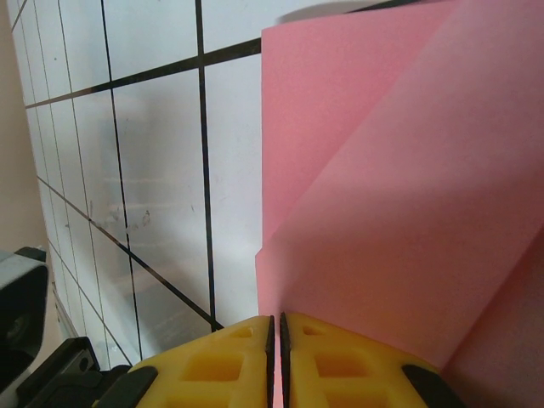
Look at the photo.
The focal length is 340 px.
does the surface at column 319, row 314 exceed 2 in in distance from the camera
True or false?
true

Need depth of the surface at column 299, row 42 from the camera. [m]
Around 0.076 m.

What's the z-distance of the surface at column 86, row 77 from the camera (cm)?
Around 22.1 cm.

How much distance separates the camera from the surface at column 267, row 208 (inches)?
About 3.8 in from the camera.

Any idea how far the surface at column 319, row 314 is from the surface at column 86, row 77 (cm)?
~22.3 cm

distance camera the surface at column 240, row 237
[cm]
Around 11.3 cm.

